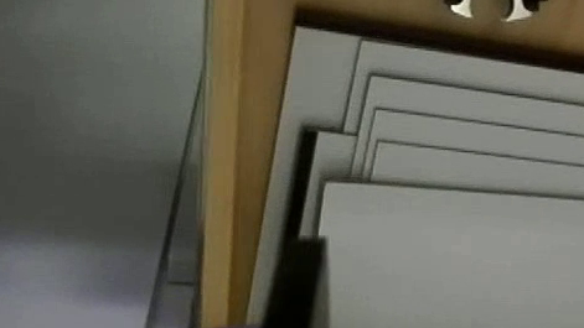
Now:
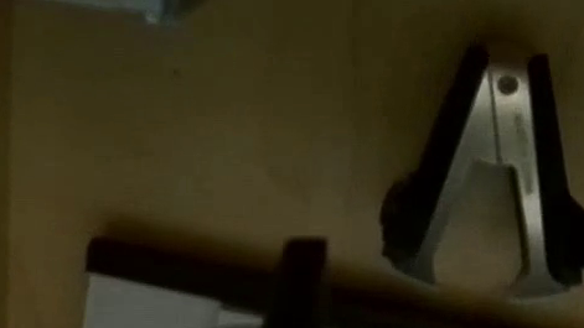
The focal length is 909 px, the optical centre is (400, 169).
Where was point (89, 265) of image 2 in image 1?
[295, 22]
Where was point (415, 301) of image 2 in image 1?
[454, 31]
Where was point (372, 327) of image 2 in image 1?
[434, 42]
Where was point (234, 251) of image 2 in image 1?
[365, 11]
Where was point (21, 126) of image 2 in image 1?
out of view
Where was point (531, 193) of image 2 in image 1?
out of view
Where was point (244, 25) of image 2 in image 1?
out of view
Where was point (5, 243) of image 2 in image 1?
[254, 13]
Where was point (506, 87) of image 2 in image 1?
out of view
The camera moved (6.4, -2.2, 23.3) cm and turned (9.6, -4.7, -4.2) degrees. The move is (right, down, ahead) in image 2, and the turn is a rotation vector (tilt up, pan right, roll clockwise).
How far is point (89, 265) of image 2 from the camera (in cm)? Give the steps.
Same point in image 1: (295, 22)
Lens distortion: small
With the camera's turn undone = (295, 22) rotated by (-9.6, 4.7, 4.2) degrees = (376, 171)
Shift in x = 376 - 89 = 287 px
Pixels from centre = 376 - 400 = -24 px
Depth = (focal length * move right - pixels from centre * move ahead) / shift = (909 * 6.4 - (-24) * 23.3) / 287 = (5817.6 - (-559.2)) / 287 = 6376.8 / 287 = 22.2 cm
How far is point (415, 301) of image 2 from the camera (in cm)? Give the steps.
Same point in image 1: (454, 31)
Lens distortion: small
With the camera's turn undone = (454, 31) rotated by (-9.6, 4.7, 4.2) degrees = (533, 191)
Shift in x = 533 - 415 = 118 px
Pixels from centre = 533 - 400 = 133 px
Depth = (focal length * move right - pixels from centre * move ahead) / shift = (909 * 6.4 - 133 * 23.3) / 118 = (5817.6 - 3098.9) / 118 = 2718.7 / 118 = 23.0 cm
